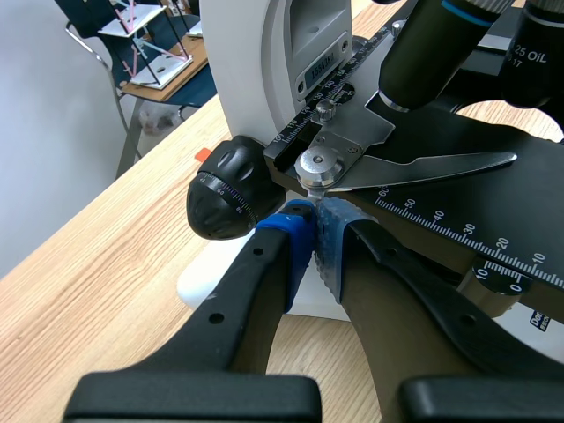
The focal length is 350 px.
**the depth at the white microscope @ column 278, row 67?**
15.7 cm

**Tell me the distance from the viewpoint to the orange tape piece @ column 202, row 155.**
42.2 cm

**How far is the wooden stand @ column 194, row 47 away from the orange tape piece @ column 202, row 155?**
88.1 cm

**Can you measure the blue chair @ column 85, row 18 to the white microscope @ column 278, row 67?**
107.8 cm

